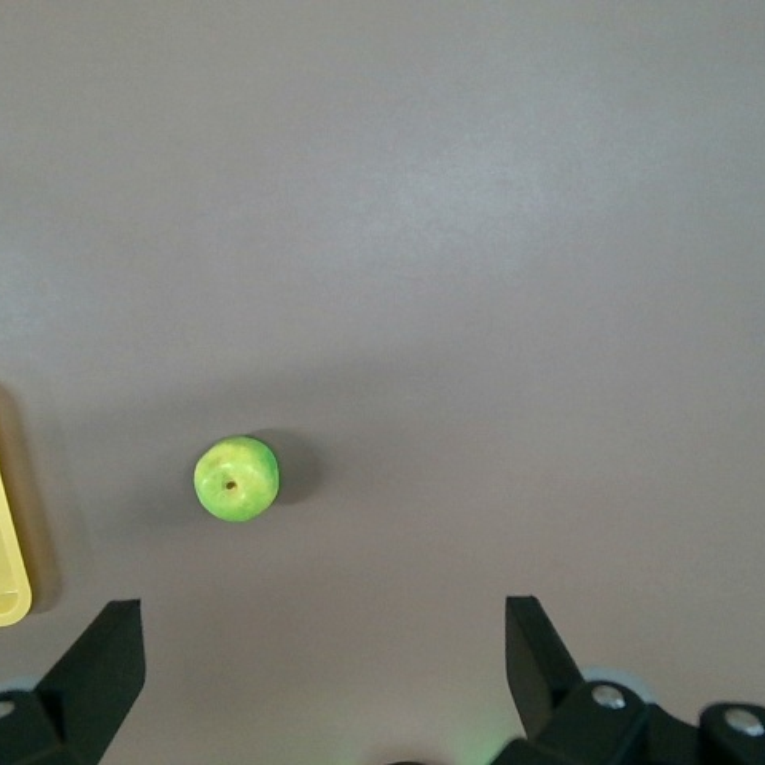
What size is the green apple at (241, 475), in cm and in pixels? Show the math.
Actual size ≈ 8.2 cm
Endpoints: (207, 509), (269, 448)
Apparent size = √((269 − 207)² + (509 − 448)²) = 87 px
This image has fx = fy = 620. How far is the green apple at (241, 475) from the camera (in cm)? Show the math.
Distance from the camera = focal length × actual size / apparent size = 620 × 8.2 / 87 = 58.4 cm
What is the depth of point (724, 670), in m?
0.669
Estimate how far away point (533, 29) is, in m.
0.564
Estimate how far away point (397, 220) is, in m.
0.597
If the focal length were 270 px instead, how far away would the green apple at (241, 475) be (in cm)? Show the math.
Distance from the camera = focal length × actual size / apparent size = 270 × 8.2 / 87 = 25.4 cm
